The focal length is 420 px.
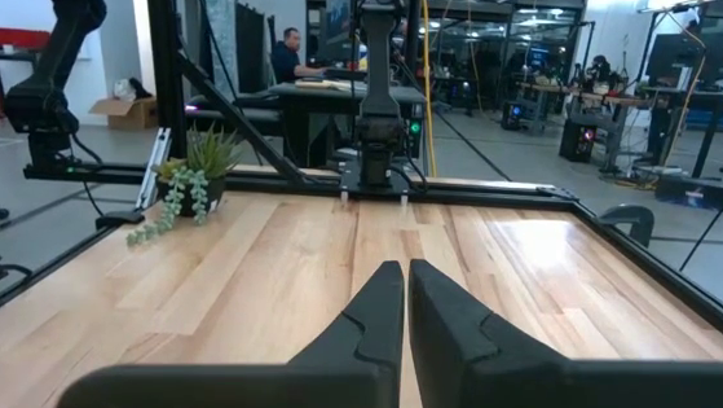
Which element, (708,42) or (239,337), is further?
(708,42)

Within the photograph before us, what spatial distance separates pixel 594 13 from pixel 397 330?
6.517 meters

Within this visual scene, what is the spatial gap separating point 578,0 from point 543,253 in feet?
19.986

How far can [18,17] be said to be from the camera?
4838mm

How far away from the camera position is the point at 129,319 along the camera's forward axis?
1.294ft

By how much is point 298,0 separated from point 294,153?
5.000 meters

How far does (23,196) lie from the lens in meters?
3.065

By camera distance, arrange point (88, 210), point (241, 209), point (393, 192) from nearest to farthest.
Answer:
1. point (241, 209)
2. point (393, 192)
3. point (88, 210)

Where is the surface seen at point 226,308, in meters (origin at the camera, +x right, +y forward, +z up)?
(-0.135, 0.421, -0.105)

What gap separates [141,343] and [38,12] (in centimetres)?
623.1

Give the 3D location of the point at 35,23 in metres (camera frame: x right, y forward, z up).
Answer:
(-3.815, 4.905, 2.106)

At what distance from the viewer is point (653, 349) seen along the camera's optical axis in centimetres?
39.4

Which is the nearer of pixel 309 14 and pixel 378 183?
pixel 378 183

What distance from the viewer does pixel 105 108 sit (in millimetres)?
5424

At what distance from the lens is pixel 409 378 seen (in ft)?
1.115

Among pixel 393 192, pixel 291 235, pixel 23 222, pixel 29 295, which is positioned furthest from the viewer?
pixel 23 222

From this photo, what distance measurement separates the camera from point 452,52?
5.875m

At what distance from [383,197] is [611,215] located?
1.232 feet

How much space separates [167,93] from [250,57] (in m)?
5.144

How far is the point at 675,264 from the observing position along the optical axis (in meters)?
2.588

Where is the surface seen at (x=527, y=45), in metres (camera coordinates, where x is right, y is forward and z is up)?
(2.246, 5.632, 2.140)

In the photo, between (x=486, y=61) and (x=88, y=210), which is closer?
(x=88, y=210)

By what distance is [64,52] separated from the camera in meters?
0.743
